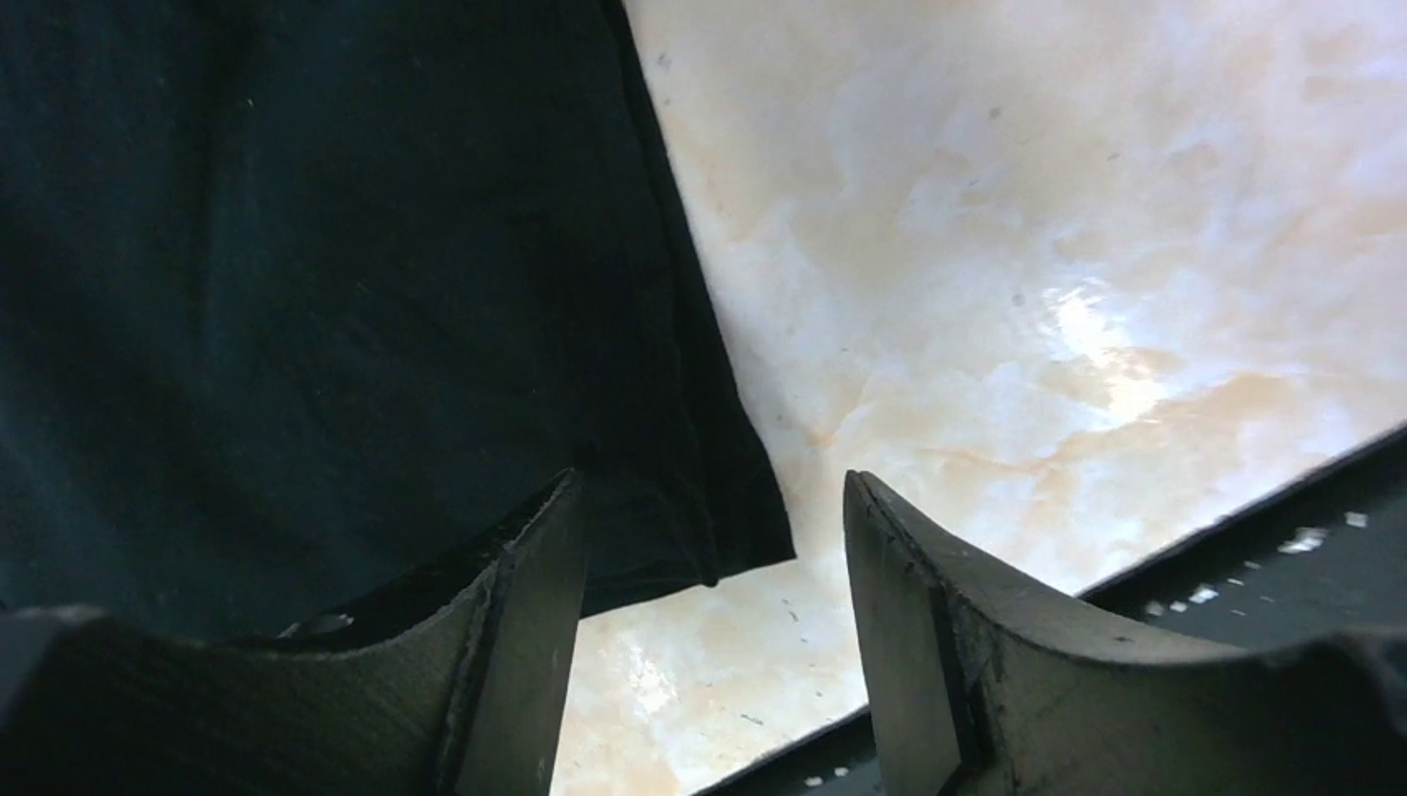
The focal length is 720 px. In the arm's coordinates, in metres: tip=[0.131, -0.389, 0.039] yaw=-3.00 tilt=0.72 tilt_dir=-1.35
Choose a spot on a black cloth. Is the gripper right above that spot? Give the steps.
Black cloth: at (359, 310)
Going straight down, the gripper lands at: (721, 465)
Error right in the picture ≈ -0.085 m
Error up in the picture ≈ 0.036 m
Picture right, in the arm's axes = (cos(yaw), sin(yaw)) = (cos(-3.00), sin(-3.00)) = (-0.990, -0.141)
Picture up, in the arm's axes = (-sin(yaw), cos(yaw)) = (0.141, -0.990)
Move = error right × picture right + error up × picture up = -0.085 × (-0.990, -0.141) + 0.036 × (0.141, -0.990) = (0.089, -0.024) m
New position = tip + move = (0.131, -0.389) + (0.089, -0.024) = (0.220, -0.413) m
Distance to move = √(0.089² + (-0.024)²) = 0.092 m
Lined up (within 0.02 m)? 0.092 ≥ 0.02, so no
